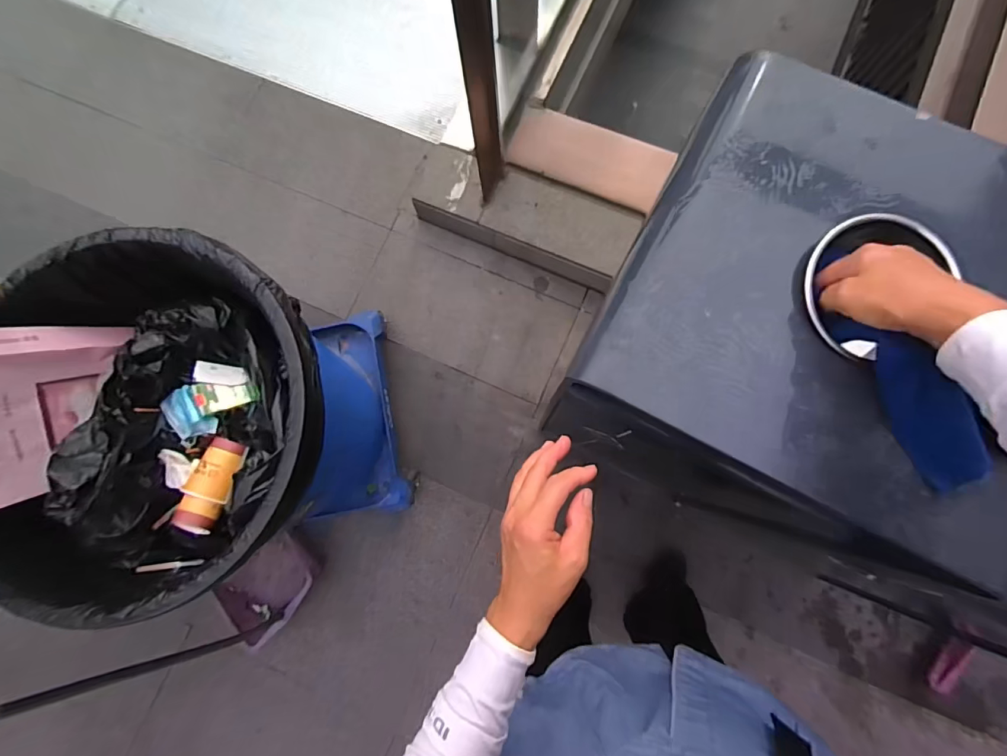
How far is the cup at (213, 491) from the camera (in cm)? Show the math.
Endpoints: (227, 439), (190, 533)
Actual span ≈ 15.0 cm
Apparent span = √((227 - 190)² + (533 - 439)²) = 101 px
Focal length ≈ 470 px
Distance from the camera = focal length · actual span / apparent span = 470 · 15.0 / 101 = 69.8 cm
